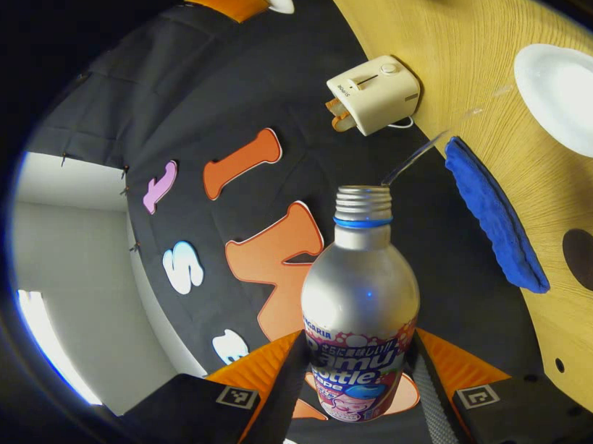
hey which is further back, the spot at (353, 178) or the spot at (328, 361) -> The spot at (353, 178).
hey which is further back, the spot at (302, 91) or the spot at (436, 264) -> The spot at (302, 91).
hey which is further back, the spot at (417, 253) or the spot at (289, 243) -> The spot at (289, 243).
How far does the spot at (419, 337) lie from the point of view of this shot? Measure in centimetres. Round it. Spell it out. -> Ten centimetres.
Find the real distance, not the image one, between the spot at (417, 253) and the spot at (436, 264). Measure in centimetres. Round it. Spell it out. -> Five centimetres.
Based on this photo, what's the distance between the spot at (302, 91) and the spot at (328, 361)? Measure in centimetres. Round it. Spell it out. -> Seventy-four centimetres.
